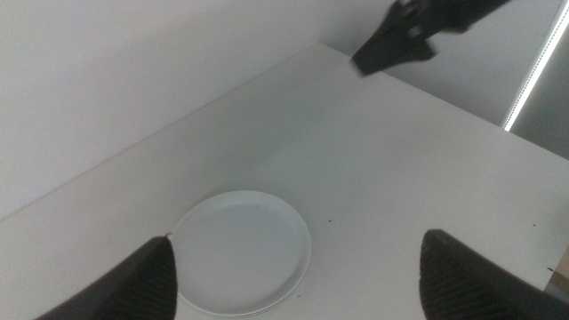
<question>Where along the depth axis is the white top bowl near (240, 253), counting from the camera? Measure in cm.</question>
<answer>Depth: 56.1 cm.</answer>
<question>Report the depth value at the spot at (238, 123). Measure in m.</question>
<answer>Looks like 0.761 m.</answer>
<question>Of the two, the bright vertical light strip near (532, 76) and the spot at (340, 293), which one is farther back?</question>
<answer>The bright vertical light strip near (532, 76) is farther.</answer>
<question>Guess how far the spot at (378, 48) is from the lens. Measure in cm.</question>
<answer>Looks like 32.8 cm.</answer>
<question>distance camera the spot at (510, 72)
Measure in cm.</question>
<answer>It's about 80.3 cm away.</answer>
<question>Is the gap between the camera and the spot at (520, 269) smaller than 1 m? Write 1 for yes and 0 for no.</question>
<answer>1</answer>
